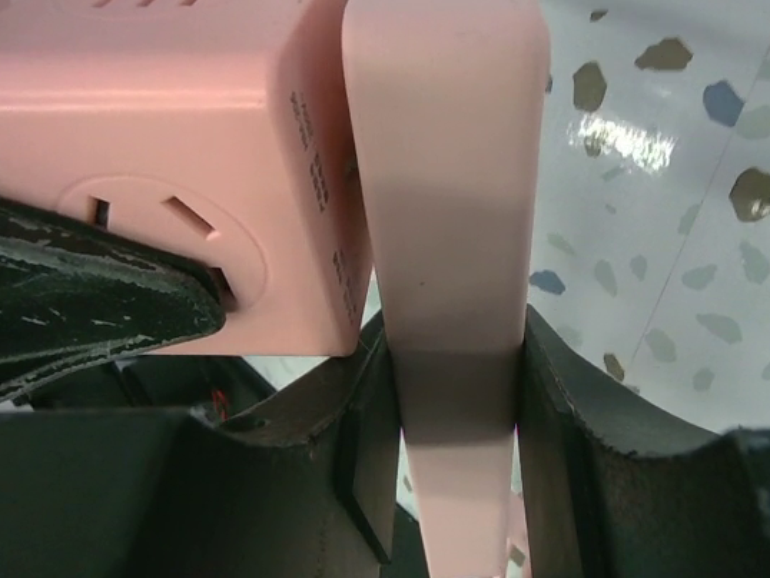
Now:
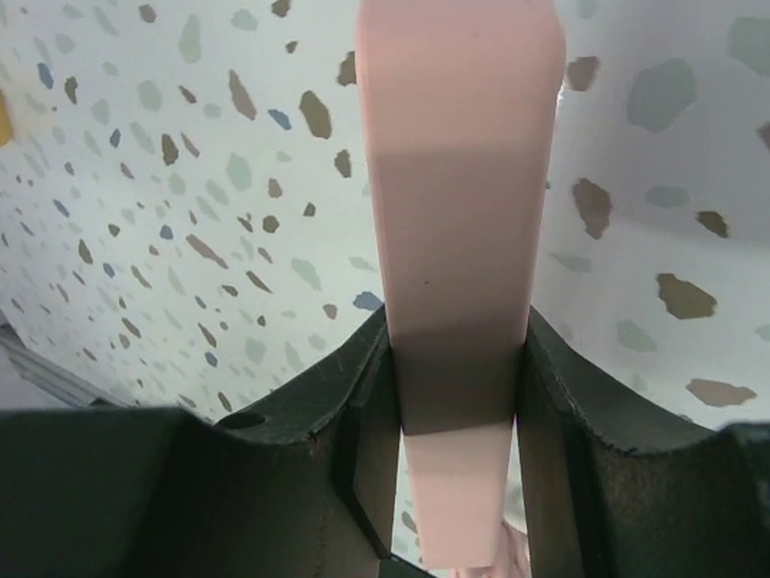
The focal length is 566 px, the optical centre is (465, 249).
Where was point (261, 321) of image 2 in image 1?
hidden
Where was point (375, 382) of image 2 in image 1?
on the gripper
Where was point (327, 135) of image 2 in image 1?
[591, 110]
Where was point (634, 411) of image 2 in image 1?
on the gripper
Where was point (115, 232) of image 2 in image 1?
hidden
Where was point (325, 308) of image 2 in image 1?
hidden
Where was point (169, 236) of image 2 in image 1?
hidden
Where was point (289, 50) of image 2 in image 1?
[593, 18]
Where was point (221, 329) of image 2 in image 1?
hidden
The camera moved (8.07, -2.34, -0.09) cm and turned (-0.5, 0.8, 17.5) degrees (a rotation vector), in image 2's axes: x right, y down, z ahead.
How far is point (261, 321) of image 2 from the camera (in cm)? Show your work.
In image 1: hidden, so can't triangulate
Estimated depth ~ 32.1 cm
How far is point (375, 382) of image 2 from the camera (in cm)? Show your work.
In image 1: it moves with the camera, so can't triangulate
Estimated depth ~ 9.9 cm
